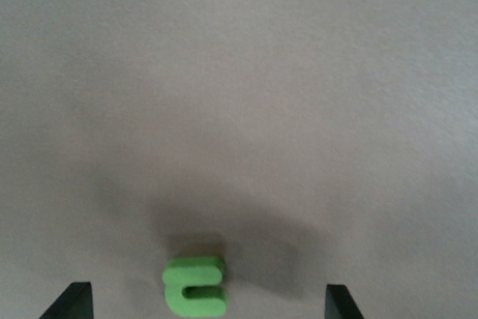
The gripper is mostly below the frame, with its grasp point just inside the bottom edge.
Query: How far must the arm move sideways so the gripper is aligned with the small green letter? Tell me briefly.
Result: 0.2 in left or so.
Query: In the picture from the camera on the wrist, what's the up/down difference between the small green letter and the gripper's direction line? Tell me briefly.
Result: Looks like 0.2 in up.
